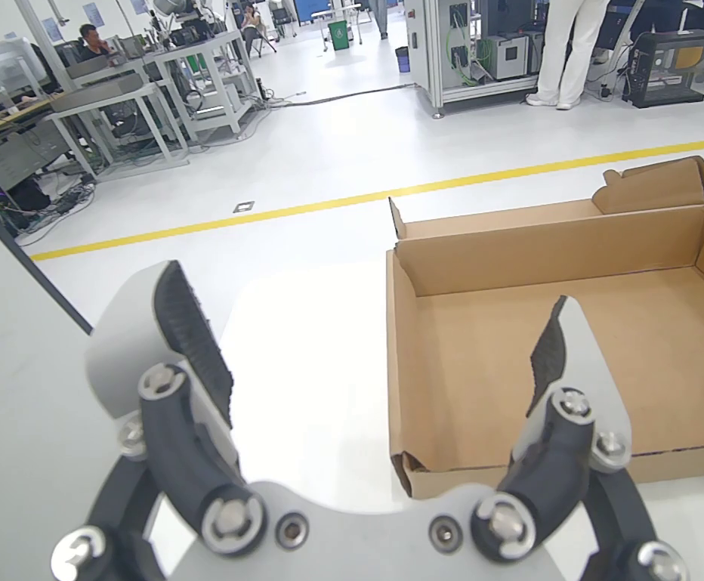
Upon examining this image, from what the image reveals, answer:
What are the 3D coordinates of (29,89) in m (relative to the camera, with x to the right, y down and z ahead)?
(-2.920, -1.805, 3.104)

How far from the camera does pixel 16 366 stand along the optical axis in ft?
1.418

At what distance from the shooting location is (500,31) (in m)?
2.732

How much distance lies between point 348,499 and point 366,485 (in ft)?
0.054

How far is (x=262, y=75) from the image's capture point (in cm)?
495.2

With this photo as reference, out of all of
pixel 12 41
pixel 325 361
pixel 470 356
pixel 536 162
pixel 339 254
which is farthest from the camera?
pixel 12 41

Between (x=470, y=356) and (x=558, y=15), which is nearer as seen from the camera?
(x=470, y=356)

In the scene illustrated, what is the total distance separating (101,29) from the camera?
3.883 meters

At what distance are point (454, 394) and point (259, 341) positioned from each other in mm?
213

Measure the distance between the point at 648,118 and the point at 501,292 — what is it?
2775 mm

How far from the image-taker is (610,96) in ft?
8.410

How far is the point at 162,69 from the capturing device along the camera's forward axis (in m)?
3.107

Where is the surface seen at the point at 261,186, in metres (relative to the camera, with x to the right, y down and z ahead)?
(-0.626, -0.719, 2.506)

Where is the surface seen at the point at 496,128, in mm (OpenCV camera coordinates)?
(1021, -1142, 2451)

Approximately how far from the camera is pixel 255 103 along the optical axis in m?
4.010

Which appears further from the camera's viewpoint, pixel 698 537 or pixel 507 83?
pixel 507 83

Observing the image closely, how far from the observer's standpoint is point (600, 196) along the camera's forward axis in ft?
1.738

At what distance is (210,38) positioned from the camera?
3.186 m

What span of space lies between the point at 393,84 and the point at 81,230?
10.407 feet

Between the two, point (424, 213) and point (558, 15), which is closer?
point (424, 213)

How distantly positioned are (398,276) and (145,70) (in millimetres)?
4052

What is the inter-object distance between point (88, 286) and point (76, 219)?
1.148 meters

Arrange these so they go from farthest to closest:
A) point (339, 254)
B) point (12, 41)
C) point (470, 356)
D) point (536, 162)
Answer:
point (12, 41), point (536, 162), point (339, 254), point (470, 356)
